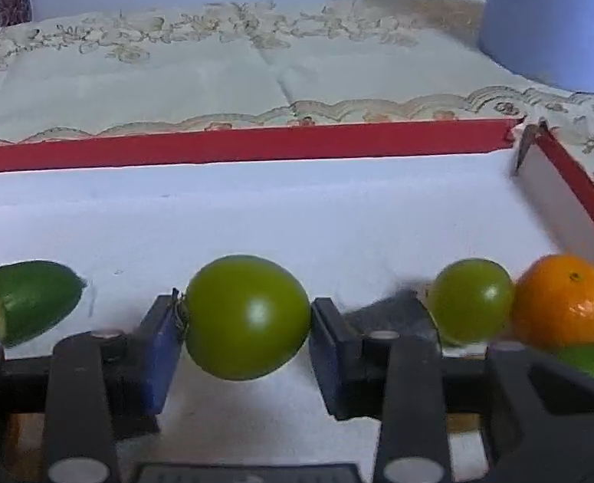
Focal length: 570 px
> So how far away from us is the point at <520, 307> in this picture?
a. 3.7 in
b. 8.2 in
b
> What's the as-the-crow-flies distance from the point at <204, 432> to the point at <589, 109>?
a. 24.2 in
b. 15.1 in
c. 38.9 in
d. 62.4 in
b
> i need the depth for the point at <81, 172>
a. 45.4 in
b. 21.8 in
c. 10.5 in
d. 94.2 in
c
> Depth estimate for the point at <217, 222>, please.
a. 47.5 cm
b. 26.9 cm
b
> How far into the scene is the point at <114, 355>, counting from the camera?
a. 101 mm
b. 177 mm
a
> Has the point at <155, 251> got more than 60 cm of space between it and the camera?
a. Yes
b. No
b
